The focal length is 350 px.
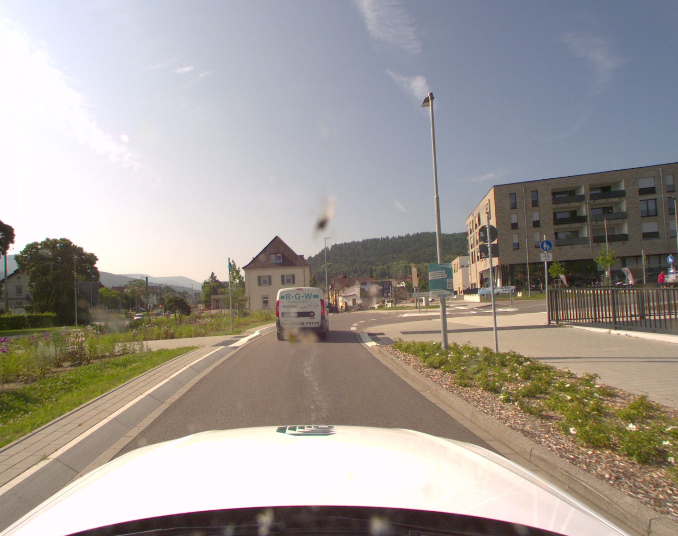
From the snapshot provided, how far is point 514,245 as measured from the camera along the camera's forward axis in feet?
186

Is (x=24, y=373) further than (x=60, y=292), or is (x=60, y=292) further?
(x=60, y=292)

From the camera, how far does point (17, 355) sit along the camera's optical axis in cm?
657

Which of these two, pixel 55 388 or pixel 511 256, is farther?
pixel 511 256

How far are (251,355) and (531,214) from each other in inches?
2270

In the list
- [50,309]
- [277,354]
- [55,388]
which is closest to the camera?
[55,388]

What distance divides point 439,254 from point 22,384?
912 centimetres

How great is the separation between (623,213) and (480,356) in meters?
60.4

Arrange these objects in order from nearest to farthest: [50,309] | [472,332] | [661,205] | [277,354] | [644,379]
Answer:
[644,379], [277,354], [472,332], [50,309], [661,205]

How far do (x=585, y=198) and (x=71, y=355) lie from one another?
211ft

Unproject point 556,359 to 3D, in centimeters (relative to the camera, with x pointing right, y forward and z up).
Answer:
(466, 811, -198)

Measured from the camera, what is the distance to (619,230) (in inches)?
2238

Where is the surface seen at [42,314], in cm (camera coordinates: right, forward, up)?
(-3795, 4062, -578)

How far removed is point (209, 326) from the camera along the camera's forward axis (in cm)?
1840

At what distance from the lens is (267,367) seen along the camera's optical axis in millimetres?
7240

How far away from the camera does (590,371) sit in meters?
6.93

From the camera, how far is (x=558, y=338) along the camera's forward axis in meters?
10.5

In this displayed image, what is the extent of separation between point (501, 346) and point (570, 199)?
55.9 metres

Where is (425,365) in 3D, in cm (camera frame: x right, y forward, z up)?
(166, 708, -191)

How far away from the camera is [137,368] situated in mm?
6820

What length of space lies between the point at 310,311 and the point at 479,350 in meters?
5.22

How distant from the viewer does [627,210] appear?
54887 millimetres

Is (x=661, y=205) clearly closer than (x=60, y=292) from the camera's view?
No
